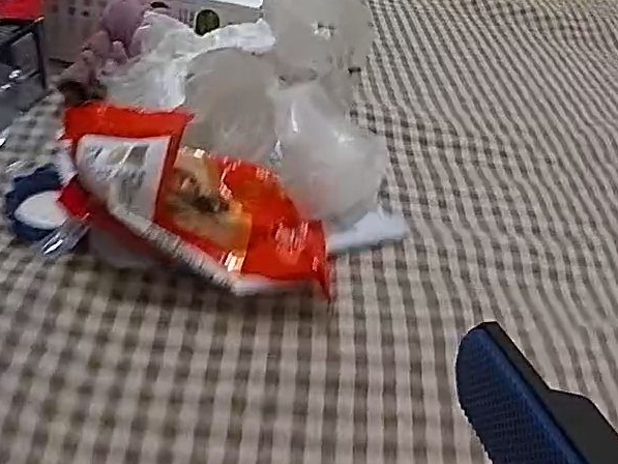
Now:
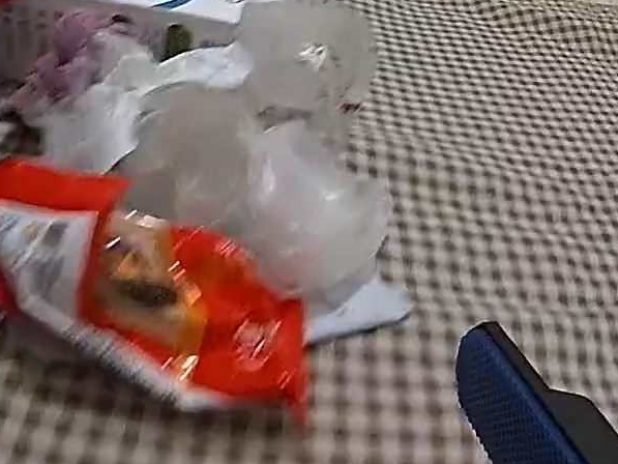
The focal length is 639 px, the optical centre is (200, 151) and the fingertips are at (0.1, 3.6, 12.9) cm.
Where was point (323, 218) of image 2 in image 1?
[337, 155]
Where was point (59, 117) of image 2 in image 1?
[118, 79]
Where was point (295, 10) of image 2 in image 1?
out of view
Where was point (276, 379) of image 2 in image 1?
[310, 264]
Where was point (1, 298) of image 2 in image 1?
[88, 212]
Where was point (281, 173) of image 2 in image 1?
[302, 119]
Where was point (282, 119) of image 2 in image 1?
[300, 79]
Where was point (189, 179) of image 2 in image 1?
[227, 128]
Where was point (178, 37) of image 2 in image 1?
[208, 20]
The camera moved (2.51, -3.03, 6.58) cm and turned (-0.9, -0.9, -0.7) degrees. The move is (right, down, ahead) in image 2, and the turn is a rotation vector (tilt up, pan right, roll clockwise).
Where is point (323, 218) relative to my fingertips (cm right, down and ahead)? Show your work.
In image 1: (337, 155)
Lens distortion: small
With the camera's turn undone = (337, 155) rotated by (0.9, 0.9, 0.7) degrees = (348, 147)
Parallax in y = 147 - 218 = -71 px
Pixels from centre = 147 - 151 = -4 px
Depth = (focal length · move down - pixels from centre · move ahead) / parallax = (639 · (-3.03) - (-4) · 6.58) / (-71) = (-1936.17 - (-26.32)) / (-71) = -1909.85 / (-71) = 26.9 cm
Right of the camera = (x - centre x) · depth / focal length = (323 - 200) · 26.9 / 639 = 5.2 cm
Down from the camera = (y - centre y) · depth / focal length = (218 - 151) · 26.9 / 639 = 2.8 cm
Offset = (right, down, depth) - fingertips = (5.2, 2.8, 26.9) - (0.1, 3.6, 12.9) = (5.1, -0.8, 14.0) cm
Is that point where the fingertips would close? no
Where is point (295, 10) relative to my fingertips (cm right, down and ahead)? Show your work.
In image 1: out of view, so can't triangulate
Depth ≈ 30.1 cm
Right of the camera ≈ 4.6 cm
Down from the camera ≈ -6.8 cm
Offset = (right, down, depth) - fingertips = (4.6, -6.8, 30.1) - (0.1, 3.6, 12.9) = (4.5, -10.4, 17.2) cm
Is that point where the fingertips would close? no
